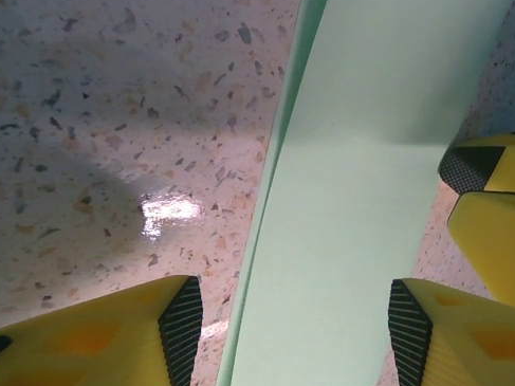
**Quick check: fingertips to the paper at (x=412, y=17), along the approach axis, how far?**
67 mm.

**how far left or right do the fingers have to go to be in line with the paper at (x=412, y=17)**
Right 36 mm.

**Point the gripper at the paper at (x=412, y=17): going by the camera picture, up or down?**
Up.

